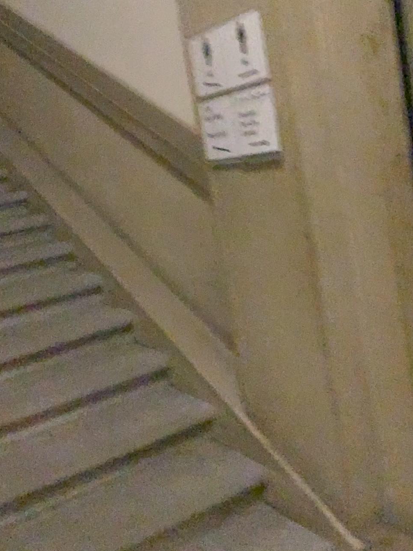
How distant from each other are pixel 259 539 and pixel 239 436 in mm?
395

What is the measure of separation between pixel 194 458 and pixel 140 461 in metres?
0.21

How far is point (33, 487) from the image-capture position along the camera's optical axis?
97.1 inches

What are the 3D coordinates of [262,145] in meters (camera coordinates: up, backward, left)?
(0.40, -2.07, -0.17)

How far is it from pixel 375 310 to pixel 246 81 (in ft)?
2.63

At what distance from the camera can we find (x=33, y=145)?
170 inches

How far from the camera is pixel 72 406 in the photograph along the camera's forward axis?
9.29 ft

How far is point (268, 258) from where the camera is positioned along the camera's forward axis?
2174 mm

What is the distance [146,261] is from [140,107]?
0.76 m

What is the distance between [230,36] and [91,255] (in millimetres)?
1697

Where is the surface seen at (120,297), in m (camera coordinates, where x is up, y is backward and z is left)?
(-0.10, -3.26, 0.40)

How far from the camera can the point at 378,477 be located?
2237mm

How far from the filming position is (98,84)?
10.7 feet

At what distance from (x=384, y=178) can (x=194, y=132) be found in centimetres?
80

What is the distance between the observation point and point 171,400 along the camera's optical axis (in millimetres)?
2883

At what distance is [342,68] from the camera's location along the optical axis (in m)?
1.93

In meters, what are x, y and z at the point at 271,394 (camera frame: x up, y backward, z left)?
(-0.40, -2.37, -0.22)

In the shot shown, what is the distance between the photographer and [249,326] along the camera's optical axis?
2.39 meters
